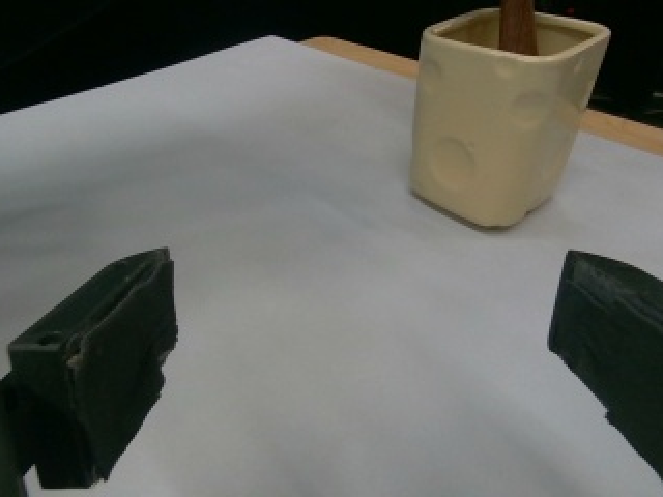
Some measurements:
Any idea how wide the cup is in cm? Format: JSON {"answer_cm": 9.3}
